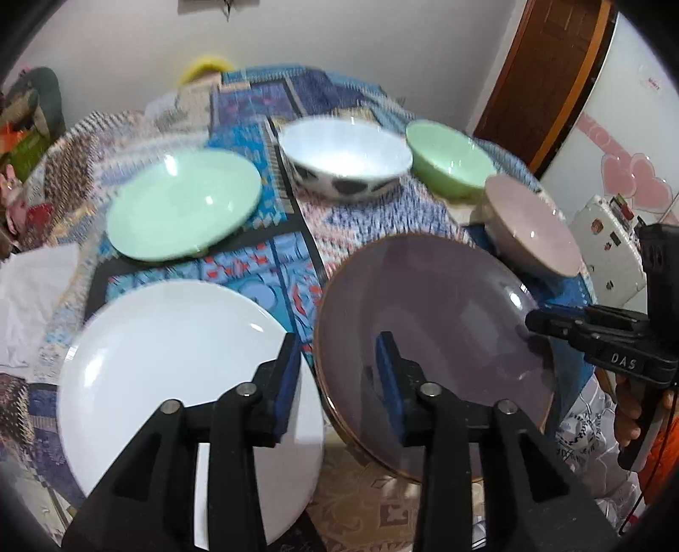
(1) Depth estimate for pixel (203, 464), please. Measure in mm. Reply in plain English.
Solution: It's roughly 108 millimeters from the lens.
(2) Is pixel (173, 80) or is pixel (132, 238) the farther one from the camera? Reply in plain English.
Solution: That would be pixel (173, 80).
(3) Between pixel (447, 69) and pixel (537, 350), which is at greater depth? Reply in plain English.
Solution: pixel (447, 69)
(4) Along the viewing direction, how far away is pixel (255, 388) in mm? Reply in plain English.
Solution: Maybe 78 millimeters.
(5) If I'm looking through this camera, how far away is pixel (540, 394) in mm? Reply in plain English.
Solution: Close to 137 millimeters.
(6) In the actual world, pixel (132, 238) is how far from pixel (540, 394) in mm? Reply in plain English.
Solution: Roughly 381 millimeters in a straight line.
